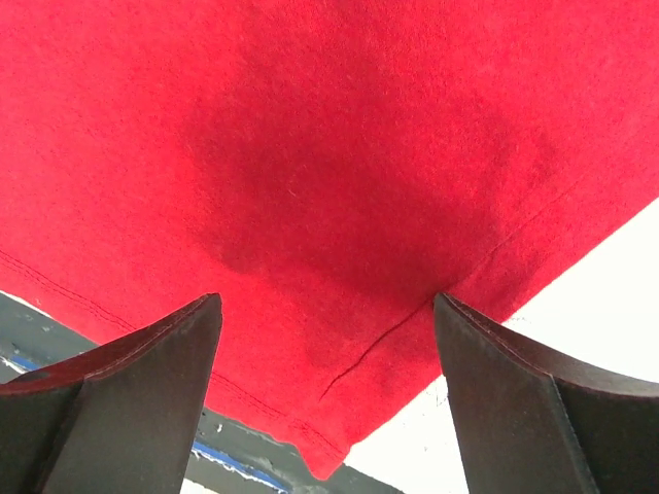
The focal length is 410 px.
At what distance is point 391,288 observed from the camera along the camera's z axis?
152 millimetres

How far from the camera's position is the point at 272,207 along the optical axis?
0.143 metres

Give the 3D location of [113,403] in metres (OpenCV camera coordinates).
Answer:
(-0.041, 0.029, 0.076)

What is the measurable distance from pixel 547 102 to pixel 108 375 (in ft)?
0.393

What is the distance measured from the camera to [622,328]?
5.61 inches

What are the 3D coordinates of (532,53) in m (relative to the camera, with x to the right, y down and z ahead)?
(0.050, -0.049, 0.099)

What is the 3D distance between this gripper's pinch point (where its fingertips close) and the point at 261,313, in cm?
3.9

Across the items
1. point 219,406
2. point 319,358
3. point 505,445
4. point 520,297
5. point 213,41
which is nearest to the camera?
point 505,445

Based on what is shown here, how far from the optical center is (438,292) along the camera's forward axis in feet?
0.484

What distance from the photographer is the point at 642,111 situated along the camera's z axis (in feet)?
0.330

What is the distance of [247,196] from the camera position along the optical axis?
0.142 m

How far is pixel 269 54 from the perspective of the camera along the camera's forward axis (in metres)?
0.113

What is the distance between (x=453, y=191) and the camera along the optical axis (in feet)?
0.408

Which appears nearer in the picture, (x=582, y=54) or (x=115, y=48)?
(x=582, y=54)

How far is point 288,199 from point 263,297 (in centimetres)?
5.0

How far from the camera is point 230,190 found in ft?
0.468

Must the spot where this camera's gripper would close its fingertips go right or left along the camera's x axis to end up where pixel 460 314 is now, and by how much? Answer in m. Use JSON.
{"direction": "right", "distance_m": 0.040}

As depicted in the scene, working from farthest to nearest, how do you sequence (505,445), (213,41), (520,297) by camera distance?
(520,297) > (213,41) > (505,445)

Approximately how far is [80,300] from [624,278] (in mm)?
233

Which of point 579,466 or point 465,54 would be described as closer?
point 579,466

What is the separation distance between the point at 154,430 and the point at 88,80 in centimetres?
11.2

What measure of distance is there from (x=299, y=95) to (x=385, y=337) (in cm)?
10.0

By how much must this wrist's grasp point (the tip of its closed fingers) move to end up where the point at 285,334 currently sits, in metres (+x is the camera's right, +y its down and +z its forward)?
(-0.018, 0.018, 0.031)

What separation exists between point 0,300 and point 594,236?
29.0 centimetres

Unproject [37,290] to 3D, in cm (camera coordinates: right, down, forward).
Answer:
(-15.1, 2.0, 20.6)

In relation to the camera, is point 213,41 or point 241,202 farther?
point 241,202

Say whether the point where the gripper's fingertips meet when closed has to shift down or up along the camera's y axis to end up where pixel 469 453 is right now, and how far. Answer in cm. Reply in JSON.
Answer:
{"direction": "down", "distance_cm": 3.7}
